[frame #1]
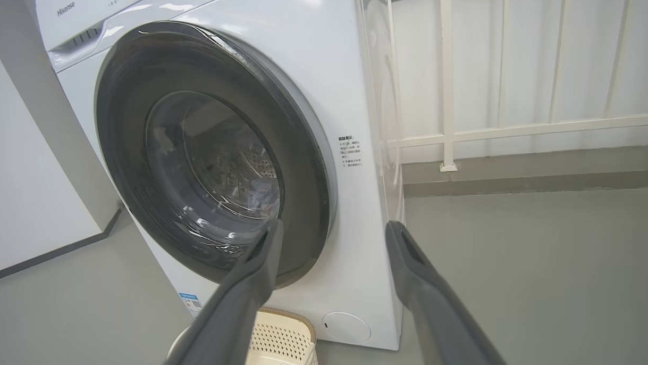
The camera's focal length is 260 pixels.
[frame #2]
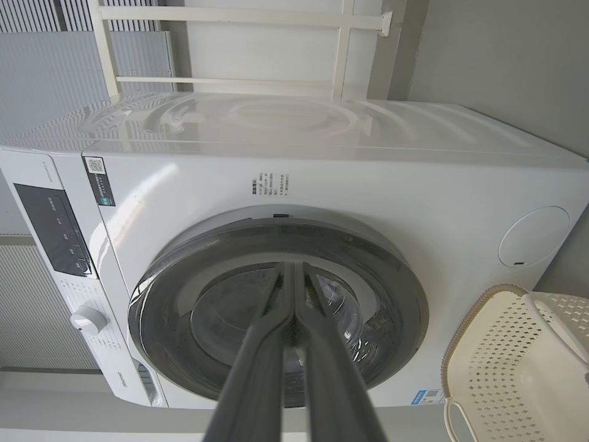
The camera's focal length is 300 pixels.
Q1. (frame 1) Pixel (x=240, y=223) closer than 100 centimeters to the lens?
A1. Yes.

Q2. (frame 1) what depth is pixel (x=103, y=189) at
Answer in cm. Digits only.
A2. 154.9

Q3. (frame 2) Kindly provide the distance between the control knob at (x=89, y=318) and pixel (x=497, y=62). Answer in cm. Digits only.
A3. 88.9

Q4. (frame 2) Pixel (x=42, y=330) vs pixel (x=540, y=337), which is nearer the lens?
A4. pixel (x=540, y=337)

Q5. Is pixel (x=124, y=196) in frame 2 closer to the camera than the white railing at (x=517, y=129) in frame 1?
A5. Yes.

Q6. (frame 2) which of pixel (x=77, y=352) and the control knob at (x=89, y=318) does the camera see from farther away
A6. pixel (x=77, y=352)

